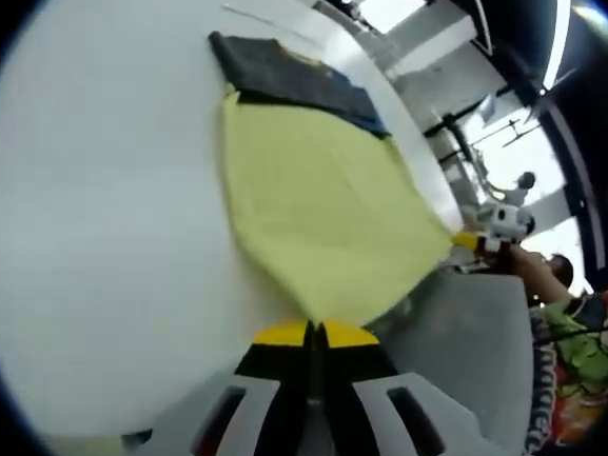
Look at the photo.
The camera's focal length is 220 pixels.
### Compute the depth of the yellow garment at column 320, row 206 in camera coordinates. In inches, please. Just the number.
7.9

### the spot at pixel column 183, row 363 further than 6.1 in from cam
No

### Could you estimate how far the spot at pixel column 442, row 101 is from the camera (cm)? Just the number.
331.3

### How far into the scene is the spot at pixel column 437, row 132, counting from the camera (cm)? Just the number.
86.4

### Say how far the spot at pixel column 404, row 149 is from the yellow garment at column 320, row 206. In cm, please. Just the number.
38.2

